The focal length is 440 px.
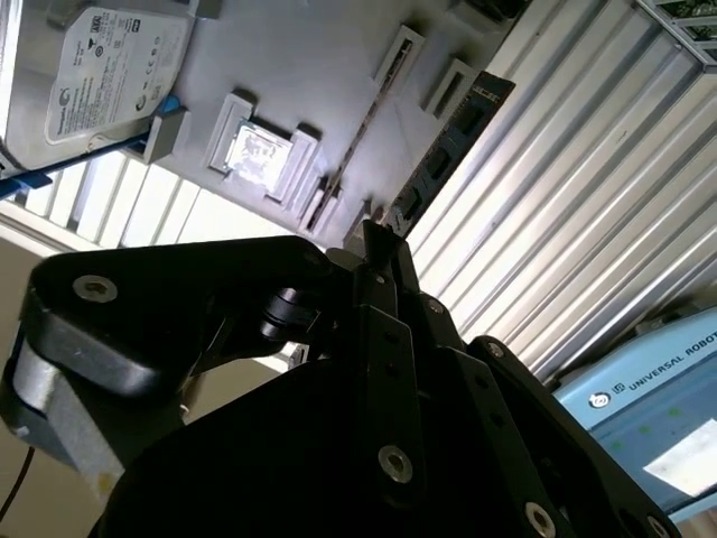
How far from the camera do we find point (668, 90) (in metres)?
0.285

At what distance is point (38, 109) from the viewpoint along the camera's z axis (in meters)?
0.172

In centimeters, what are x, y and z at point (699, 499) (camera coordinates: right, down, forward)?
(32.8, 22.2, 42.2)

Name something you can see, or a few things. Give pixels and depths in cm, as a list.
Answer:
- ram (455, 139): 14.1 cm

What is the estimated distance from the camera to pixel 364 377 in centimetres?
7.6

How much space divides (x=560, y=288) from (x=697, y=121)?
0.145m

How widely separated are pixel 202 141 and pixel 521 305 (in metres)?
0.273

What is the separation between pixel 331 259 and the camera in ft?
0.395

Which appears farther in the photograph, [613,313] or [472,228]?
[613,313]

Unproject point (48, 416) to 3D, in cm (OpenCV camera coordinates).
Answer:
(-5.1, 2.5, 7.3)

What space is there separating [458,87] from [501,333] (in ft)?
0.676

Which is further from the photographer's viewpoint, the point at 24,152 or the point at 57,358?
the point at 24,152

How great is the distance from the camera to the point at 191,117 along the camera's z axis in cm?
29.1

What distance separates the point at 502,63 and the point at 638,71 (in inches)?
3.44

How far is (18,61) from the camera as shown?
15.3cm

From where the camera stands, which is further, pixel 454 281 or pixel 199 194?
pixel 454 281

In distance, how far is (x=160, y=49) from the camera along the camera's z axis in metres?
0.239

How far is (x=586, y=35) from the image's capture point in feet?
0.892
